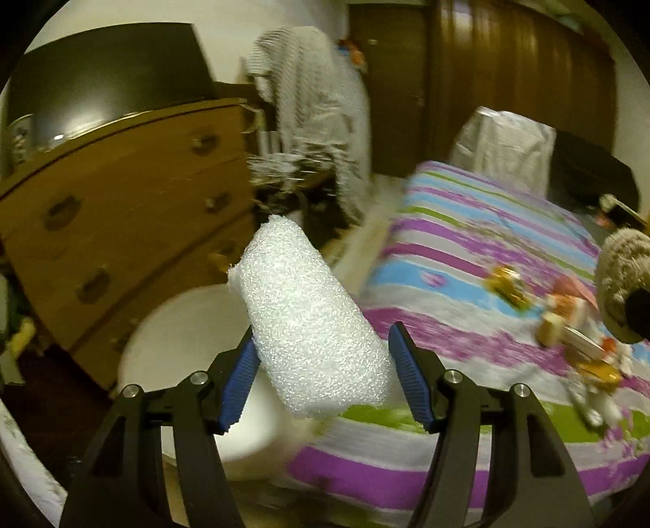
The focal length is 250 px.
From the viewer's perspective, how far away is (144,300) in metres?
0.532

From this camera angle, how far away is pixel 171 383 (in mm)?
294

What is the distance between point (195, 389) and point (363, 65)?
2782 mm

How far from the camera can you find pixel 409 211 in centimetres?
61.8

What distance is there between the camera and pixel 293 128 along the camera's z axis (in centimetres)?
121.5

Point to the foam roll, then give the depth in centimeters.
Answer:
(308, 329), 9.8 centimeters

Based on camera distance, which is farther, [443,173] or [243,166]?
[443,173]

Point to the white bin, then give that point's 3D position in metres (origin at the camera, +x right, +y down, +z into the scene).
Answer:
(182, 325), at (-0.217, 0.085, 0.320)

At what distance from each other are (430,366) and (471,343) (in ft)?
0.865

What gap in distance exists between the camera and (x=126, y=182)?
1.327 feet

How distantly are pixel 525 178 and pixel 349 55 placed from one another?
1964 millimetres

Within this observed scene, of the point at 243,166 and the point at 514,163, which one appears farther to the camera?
the point at 514,163

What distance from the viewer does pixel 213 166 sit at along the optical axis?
0.646m

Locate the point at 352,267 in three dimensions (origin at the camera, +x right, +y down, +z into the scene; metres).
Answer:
(0.128, -0.005, 1.273)

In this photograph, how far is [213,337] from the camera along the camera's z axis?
14.15 inches

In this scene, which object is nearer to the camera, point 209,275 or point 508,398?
point 508,398

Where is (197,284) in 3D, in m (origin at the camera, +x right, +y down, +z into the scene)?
(-0.417, 0.051, 0.717)

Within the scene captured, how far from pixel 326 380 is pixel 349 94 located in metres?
1.857

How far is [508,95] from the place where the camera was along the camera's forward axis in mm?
1257
